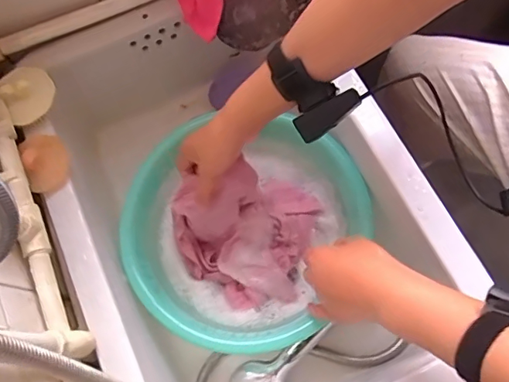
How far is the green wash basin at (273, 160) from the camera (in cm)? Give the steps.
Edges: (118, 231), (374, 231)
Physical size ≈ 34.2 cm
Apparent size = 374 − 118 = 256 px
Focal length ≈ 480 px
Depth = focal length × physical size / apparent size = 480 × 34.2 / 256 = 64.1 cm
